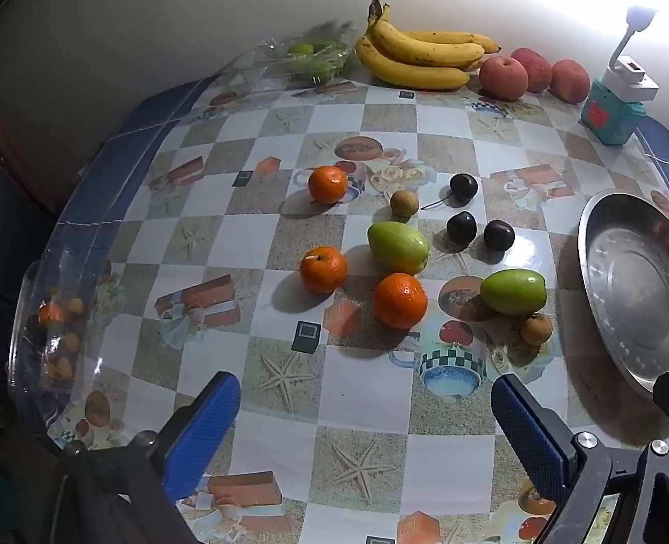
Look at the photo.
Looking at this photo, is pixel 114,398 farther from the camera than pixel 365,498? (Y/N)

Y

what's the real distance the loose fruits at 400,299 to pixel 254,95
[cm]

41.3

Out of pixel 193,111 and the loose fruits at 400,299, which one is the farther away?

pixel 193,111

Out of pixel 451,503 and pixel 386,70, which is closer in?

pixel 451,503

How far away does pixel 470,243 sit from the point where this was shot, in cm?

25.0

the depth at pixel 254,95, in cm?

41.9

